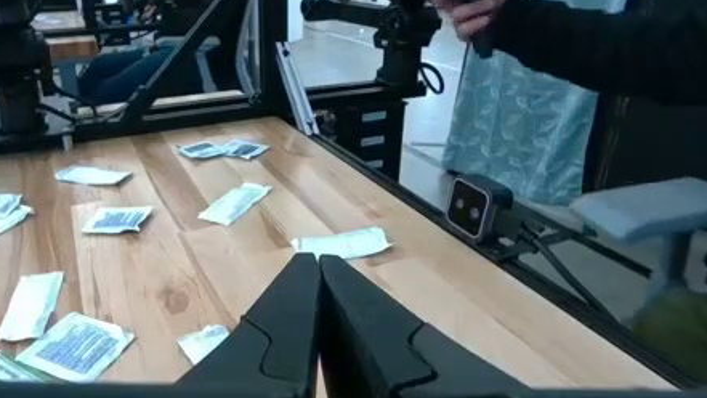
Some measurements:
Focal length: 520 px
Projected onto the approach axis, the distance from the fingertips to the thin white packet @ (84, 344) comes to 19.6 cm.
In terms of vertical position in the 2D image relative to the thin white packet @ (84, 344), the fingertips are further up.
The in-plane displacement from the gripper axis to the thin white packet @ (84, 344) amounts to 14.1 cm left and 15.9 cm down.
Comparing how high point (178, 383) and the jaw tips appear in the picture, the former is lower.
